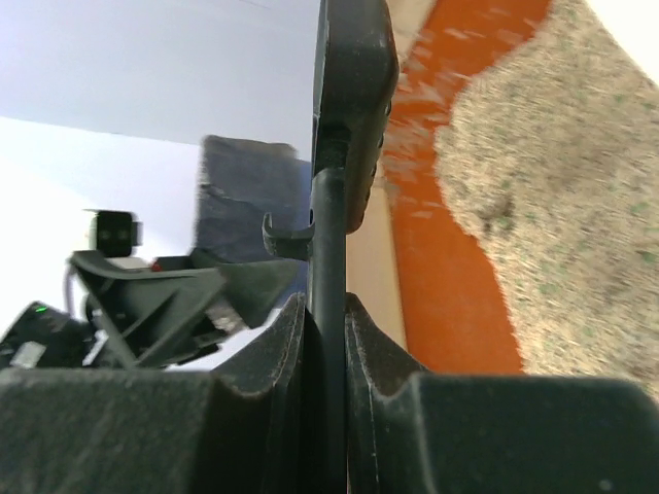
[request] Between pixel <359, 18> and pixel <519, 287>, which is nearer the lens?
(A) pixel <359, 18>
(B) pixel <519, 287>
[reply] A
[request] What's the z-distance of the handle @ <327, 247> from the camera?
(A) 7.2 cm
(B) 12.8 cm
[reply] B
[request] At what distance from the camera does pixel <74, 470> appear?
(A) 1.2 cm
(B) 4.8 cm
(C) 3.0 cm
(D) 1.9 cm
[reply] C
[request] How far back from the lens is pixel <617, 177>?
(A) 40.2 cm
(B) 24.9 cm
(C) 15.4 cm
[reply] B
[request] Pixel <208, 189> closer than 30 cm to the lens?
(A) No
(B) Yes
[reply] A
